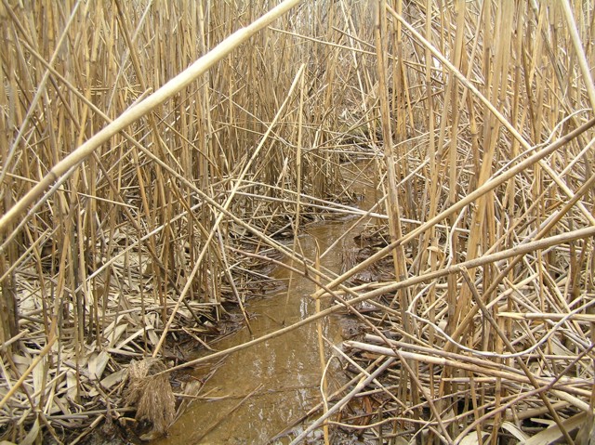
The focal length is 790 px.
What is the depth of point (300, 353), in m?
2.442
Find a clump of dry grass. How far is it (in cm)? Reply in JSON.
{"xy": [151, 394], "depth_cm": 206.8}
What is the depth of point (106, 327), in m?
2.398
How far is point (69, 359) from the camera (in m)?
2.215
